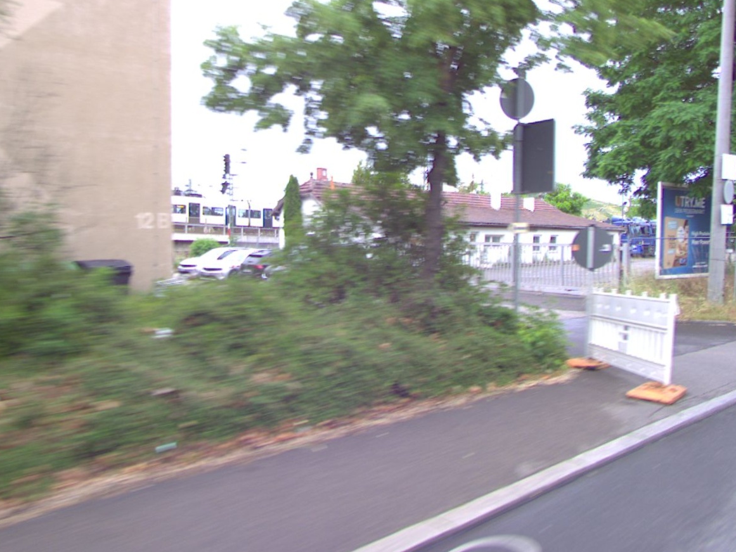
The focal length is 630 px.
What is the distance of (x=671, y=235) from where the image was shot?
20065 millimetres

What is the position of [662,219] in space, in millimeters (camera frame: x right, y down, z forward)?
(8623, -1627, 19880)

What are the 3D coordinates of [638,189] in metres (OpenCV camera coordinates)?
(9.41, -2.97, 23.47)

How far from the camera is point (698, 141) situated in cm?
1901

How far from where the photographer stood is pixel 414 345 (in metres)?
7.16

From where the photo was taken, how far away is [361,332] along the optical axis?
6.88m

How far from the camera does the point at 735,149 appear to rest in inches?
729

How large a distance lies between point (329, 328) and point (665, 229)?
53.7ft

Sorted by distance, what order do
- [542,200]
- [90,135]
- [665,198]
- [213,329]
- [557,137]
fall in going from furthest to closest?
[542,200], [665,198], [90,135], [557,137], [213,329]

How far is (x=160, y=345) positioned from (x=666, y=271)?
1818cm

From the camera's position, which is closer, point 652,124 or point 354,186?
point 354,186

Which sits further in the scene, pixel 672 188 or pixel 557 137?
pixel 672 188

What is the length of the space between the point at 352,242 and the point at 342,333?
4807 mm

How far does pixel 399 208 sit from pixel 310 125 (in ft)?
9.49

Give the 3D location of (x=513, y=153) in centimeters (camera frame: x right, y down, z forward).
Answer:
(213, -175, 963)

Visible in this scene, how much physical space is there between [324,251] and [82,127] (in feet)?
26.6

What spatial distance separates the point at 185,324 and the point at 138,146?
11.3m

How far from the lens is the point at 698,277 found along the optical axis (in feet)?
61.2

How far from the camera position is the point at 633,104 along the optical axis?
22600mm

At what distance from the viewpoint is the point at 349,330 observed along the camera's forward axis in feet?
22.8

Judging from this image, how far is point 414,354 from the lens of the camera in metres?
6.85

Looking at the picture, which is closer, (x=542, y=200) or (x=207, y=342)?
(x=207, y=342)

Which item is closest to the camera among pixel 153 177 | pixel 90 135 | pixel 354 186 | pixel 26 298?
pixel 26 298
